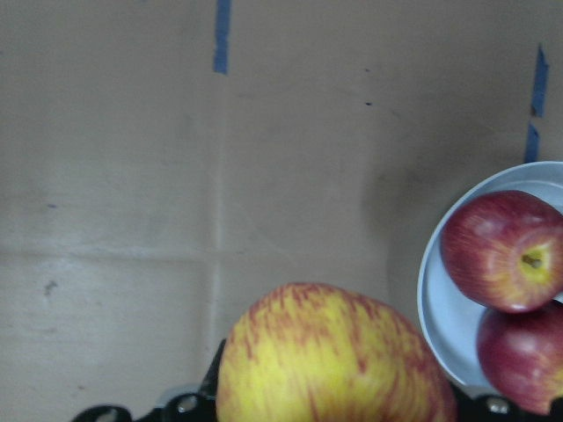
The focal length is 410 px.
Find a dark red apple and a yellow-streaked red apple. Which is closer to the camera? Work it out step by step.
Dark red apple: pixel (501, 245), depth ≈ 24.2 cm
Yellow-streaked red apple: pixel (319, 352), depth ≈ 10.2 cm
Depths: 10.2 < 24.2
Closer: yellow-streaked red apple
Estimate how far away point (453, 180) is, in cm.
30.7
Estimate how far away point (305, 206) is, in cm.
30.4
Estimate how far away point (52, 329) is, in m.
0.307
